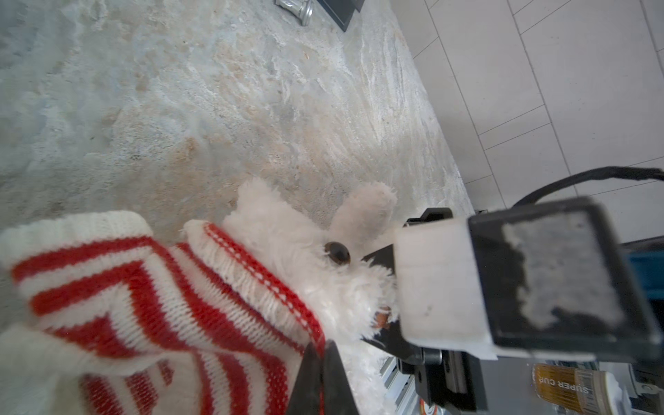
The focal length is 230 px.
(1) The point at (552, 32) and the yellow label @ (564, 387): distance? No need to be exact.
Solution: Roughly 0.68 m in a straight line.
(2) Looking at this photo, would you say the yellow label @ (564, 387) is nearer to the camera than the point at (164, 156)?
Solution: no
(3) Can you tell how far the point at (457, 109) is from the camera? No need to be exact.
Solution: Estimated at 0.58 m.
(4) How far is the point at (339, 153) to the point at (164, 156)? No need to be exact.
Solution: Roughly 0.21 m.
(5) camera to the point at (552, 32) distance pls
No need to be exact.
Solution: It's about 0.43 m away.
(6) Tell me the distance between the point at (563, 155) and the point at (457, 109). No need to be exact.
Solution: roughly 0.23 m
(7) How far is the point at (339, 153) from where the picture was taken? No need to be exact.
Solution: Roughly 0.34 m.
